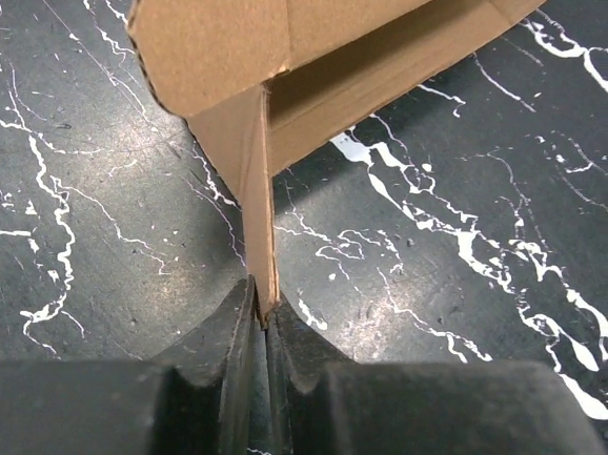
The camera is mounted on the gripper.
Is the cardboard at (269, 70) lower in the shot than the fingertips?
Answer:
no
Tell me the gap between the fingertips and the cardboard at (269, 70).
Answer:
about 7.9 cm
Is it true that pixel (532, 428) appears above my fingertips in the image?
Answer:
no
